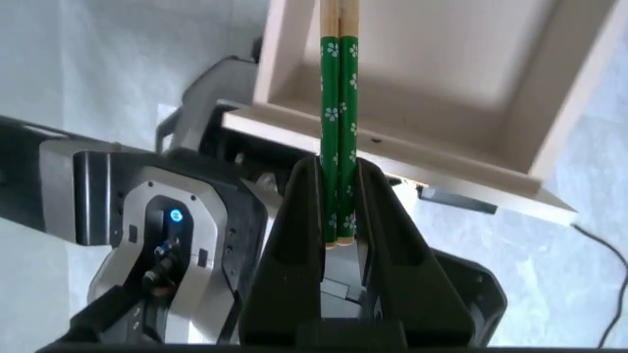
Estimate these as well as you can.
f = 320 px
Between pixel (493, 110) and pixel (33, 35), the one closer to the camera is pixel (493, 110).
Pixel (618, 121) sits 745 millimeters from the camera.
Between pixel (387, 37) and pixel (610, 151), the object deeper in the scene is pixel (610, 151).
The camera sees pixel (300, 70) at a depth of 510 millimeters.
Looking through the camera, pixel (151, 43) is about 936 millimeters away.
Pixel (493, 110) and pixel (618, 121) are 520 millimeters apart.
